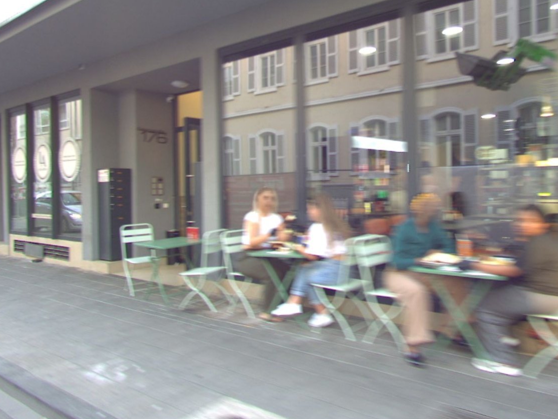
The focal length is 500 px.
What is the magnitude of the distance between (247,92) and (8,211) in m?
7.43

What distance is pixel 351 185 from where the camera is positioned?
18.6 meters

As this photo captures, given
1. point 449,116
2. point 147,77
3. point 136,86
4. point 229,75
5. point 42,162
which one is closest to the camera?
point 229,75

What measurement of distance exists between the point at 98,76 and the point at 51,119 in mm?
4263

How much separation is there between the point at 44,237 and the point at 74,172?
1821mm

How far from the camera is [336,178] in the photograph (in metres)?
19.8

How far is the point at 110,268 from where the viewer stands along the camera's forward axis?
8496 millimetres

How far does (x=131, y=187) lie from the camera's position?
29.2 ft

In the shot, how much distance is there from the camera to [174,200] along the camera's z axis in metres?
9.38

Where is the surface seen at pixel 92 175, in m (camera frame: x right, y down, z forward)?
(-3.17, -0.58, 8.81)

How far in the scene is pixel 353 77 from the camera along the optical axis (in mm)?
9604

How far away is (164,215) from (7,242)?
4.48 metres

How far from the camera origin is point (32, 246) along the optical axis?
1193 cm

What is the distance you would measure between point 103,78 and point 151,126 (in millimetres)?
1088

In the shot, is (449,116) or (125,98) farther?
(449,116)

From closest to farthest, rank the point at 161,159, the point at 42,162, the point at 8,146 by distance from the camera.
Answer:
1. the point at 161,159
2. the point at 42,162
3. the point at 8,146

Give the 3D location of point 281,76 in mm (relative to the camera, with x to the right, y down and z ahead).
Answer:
(50, -1903, 7307)

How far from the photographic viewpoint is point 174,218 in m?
9.43

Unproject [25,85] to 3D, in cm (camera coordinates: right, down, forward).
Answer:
(-518, -248, 1059)

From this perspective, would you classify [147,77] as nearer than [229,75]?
No

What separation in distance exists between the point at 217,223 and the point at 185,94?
3622 millimetres

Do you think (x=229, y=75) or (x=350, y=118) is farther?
(x=350, y=118)

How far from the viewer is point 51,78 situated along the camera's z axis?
9696 millimetres
